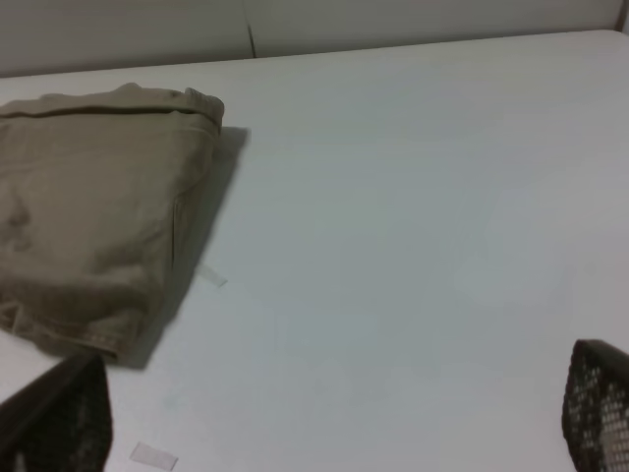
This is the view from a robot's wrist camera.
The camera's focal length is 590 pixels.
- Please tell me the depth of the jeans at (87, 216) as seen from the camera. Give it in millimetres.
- 465 millimetres.
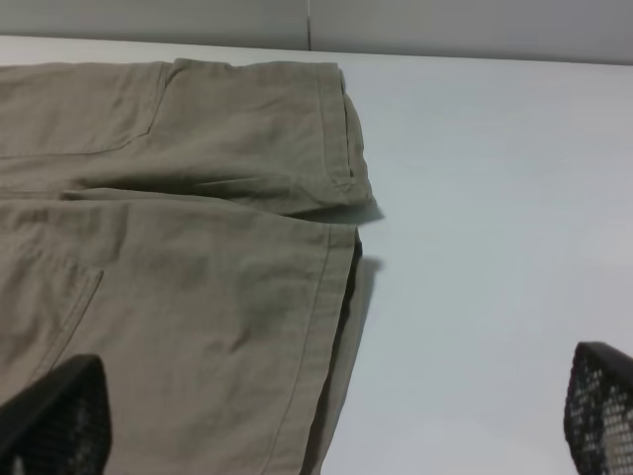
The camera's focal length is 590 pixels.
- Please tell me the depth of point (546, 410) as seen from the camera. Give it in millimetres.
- 386 millimetres.
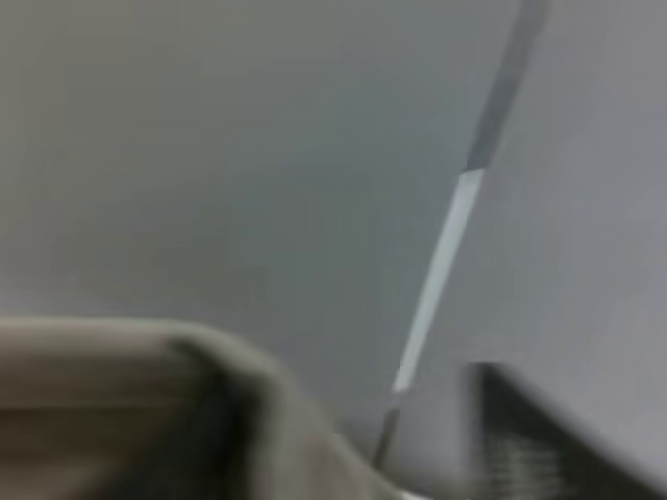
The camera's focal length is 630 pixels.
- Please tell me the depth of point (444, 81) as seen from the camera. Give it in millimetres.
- 243 millimetres.
